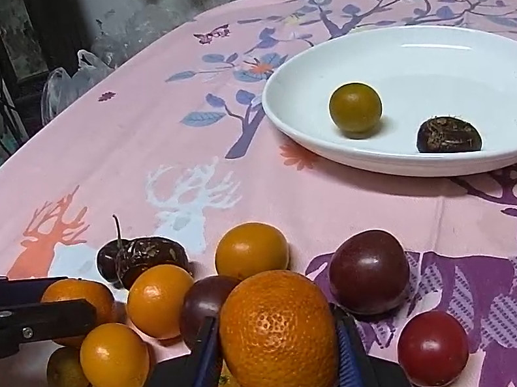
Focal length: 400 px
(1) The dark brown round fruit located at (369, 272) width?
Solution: 1.4 inches.
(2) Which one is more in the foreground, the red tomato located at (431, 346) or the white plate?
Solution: The red tomato.
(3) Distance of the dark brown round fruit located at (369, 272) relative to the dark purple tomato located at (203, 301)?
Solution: 2.9 inches.
